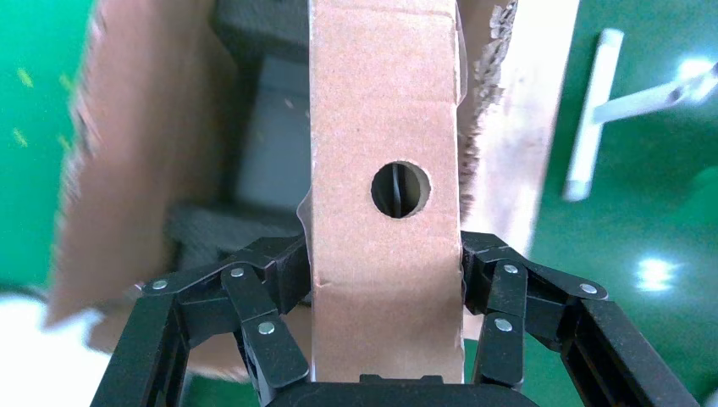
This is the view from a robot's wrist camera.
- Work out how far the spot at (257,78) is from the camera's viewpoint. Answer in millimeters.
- Approximately 505mm.
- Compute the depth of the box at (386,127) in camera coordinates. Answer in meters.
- Roughly 0.123m.
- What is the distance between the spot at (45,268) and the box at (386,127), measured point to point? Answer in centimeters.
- Roughly 58.7cm.
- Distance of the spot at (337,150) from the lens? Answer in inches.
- Looks like 4.8in.
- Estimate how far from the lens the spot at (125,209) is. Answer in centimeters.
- I'd say 35.2cm.
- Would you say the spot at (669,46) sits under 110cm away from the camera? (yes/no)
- yes
